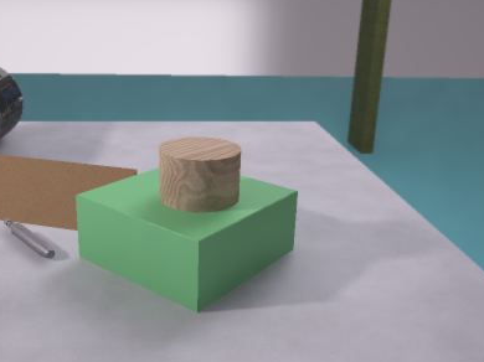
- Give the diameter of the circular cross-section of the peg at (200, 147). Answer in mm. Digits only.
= 40
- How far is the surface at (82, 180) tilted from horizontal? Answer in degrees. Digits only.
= 28
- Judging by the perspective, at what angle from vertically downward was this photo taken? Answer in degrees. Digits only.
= 70
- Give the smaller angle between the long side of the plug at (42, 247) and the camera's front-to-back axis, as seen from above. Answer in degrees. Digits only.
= 46
